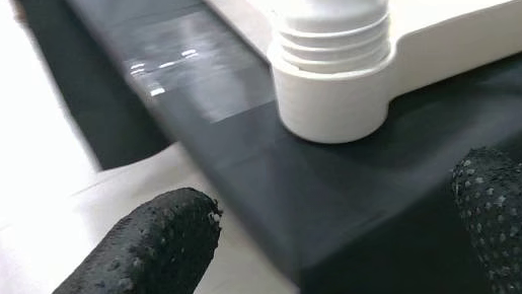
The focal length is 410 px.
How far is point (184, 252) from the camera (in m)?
0.08
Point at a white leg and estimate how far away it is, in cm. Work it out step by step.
Location: (330, 54)
Endpoints: (274, 32), (387, 32)
Size in the image = 387 − 274 = 113 px
Actual size ≈ 4.4 cm
Distance from the camera = focal length × actual size / size in the image = 410 × 4.4 / 113 = 16.0 cm
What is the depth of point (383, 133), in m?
0.19
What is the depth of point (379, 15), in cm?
15.0
